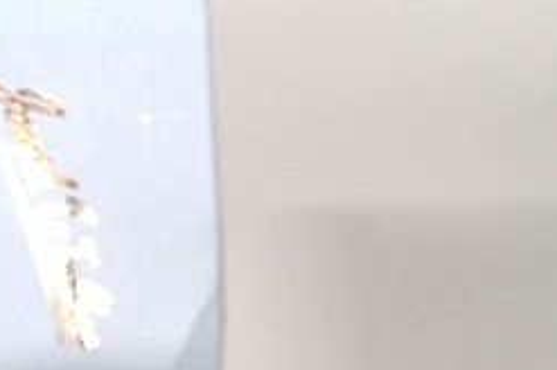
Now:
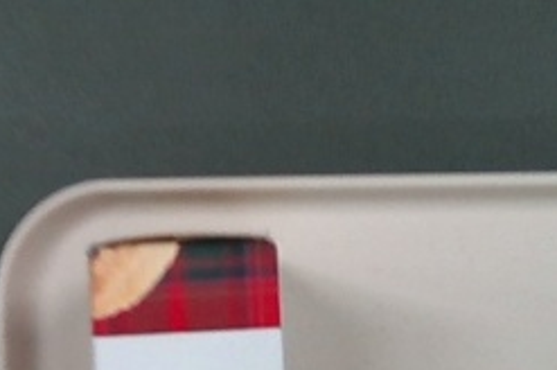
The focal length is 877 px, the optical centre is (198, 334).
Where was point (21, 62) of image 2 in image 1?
out of view
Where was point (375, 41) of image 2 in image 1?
out of view
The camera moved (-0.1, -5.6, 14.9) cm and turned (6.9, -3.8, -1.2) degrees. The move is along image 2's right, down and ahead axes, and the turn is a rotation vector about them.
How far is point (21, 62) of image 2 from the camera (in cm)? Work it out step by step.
In image 1: out of view, so can't triangulate
Estimated depth ~ 26.6 cm
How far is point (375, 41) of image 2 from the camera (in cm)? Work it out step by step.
In image 1: out of view, so can't triangulate
Estimated depth ~ 25.4 cm
